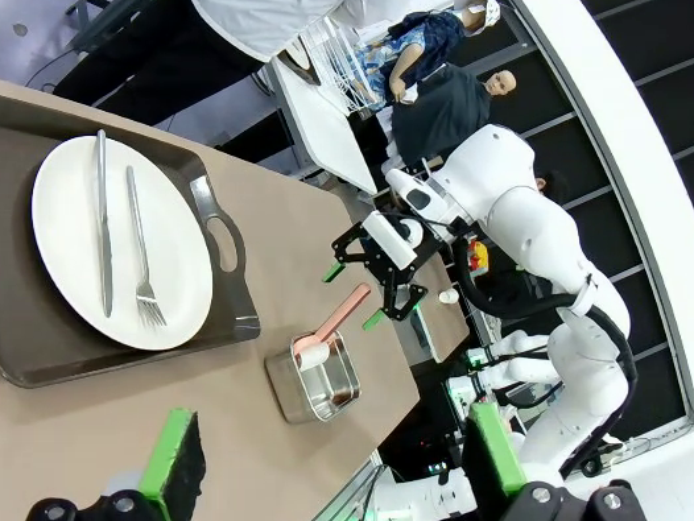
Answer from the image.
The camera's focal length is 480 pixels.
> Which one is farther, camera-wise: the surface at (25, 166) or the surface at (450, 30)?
surface at (450, 30)
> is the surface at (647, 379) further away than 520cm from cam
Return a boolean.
false
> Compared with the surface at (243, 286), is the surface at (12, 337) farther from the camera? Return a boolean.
false
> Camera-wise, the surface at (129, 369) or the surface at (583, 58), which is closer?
surface at (129, 369)
